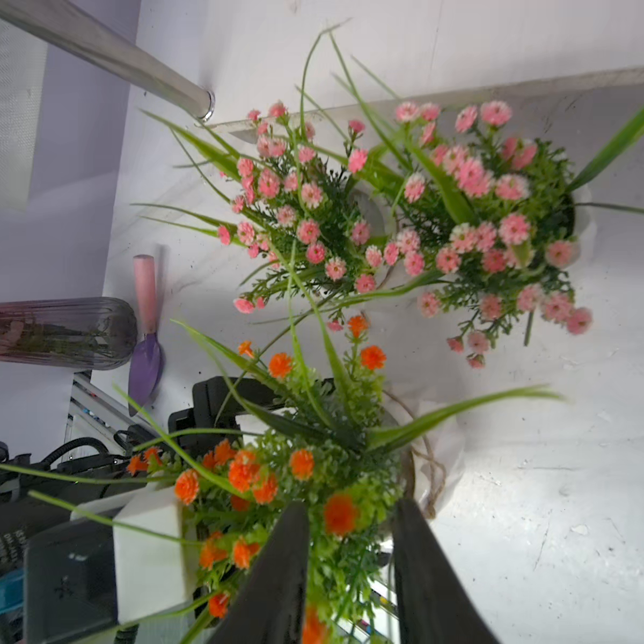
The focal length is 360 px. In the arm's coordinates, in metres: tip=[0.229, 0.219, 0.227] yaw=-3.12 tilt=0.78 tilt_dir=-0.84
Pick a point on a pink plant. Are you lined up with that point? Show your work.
Pink plant: at (497, 112)
Where the gripper would land if lowered straight down: (501, 413)
Error right in the picture: about 0.032 m
Error up in the picture: about 0.125 m
Picture right, in the arm's axes = (cos(yaw), sin(yaw)) = (cos(-3.12), sin(-3.12)) = (-1.000, -0.022)
Picture up, in the arm's axes = (-sin(yaw), cos(yaw)) = (0.022, -1.000)
Move = error right * picture right + error up * picture up = 0.032 * (-1.000, -0.022) + 0.125 * (0.022, -1.000) = (-0.029, -0.126) m
Goal = tip + move = (0.229, 0.219) + (-0.029, -0.126) = (0.200, 0.093) m
Distance to move = sqrt((-0.029)^2 + (-0.126)^2) = 0.129 m
Lined up (within 0.02 m)? 0.129 >= 0.02, so no
